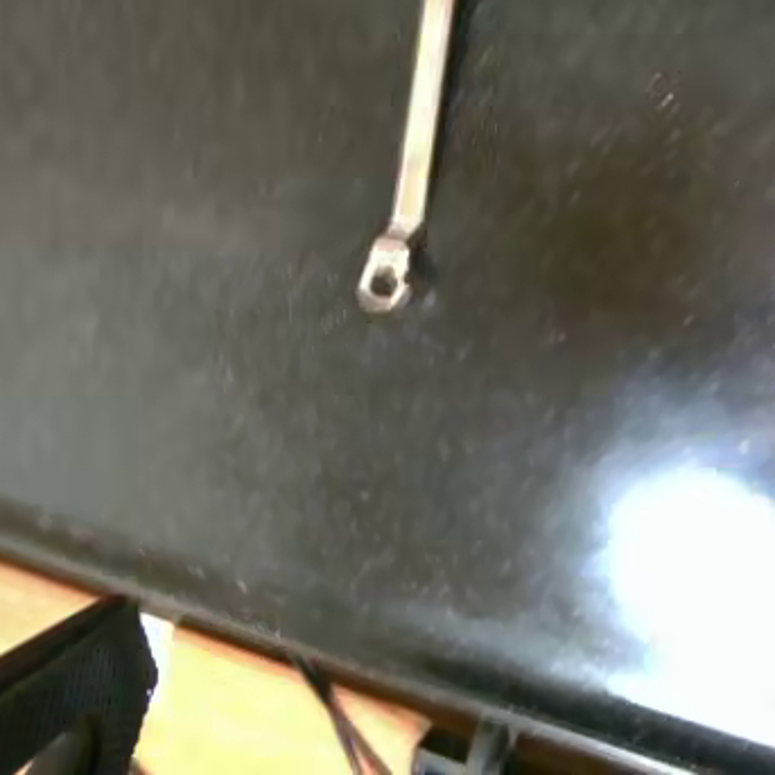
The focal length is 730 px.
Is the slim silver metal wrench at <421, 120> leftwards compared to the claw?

Yep.

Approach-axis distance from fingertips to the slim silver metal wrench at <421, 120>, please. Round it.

It's 22 centimetres.

